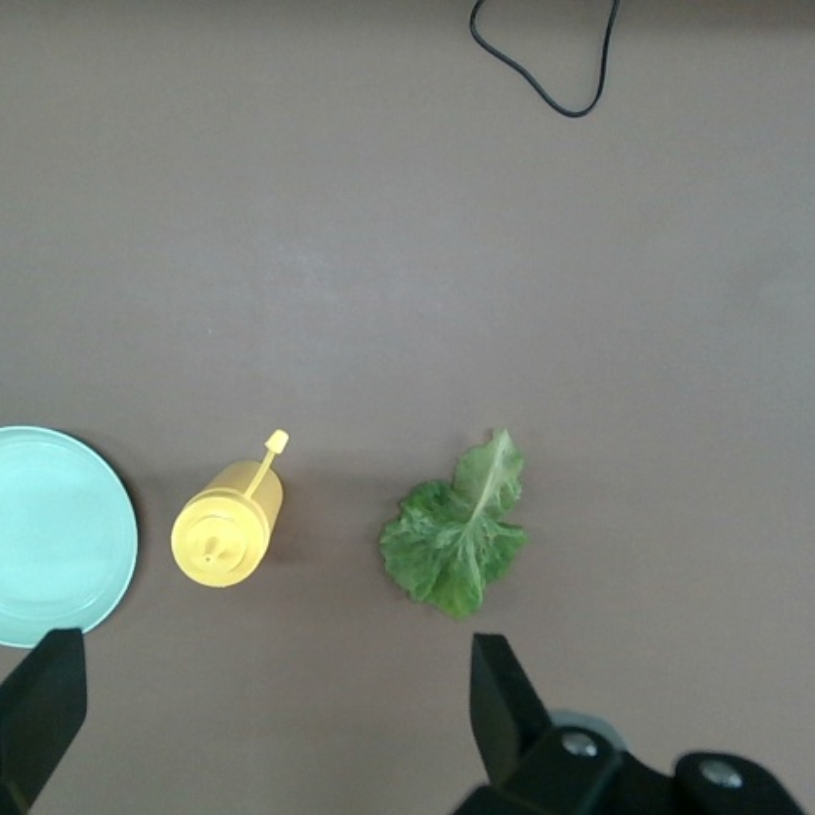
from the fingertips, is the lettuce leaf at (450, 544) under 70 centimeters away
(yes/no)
Yes
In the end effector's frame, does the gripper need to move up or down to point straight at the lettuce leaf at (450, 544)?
Down
